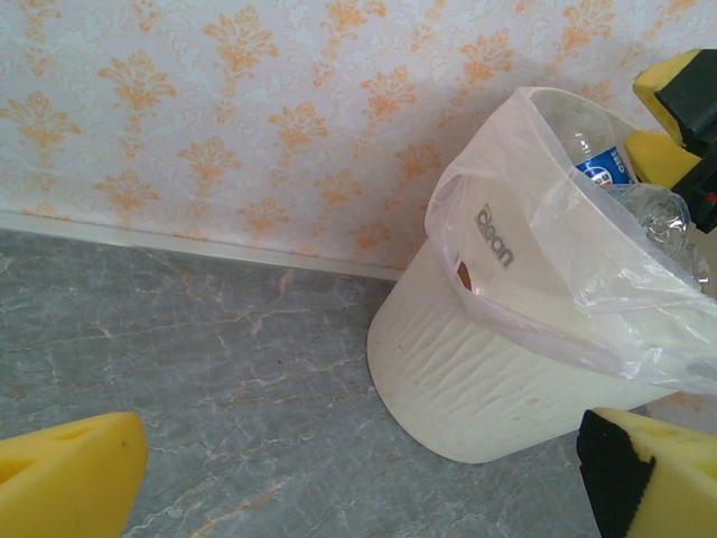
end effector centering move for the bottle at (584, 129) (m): 0.221 right; 0.009 up
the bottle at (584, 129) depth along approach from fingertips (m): 0.383
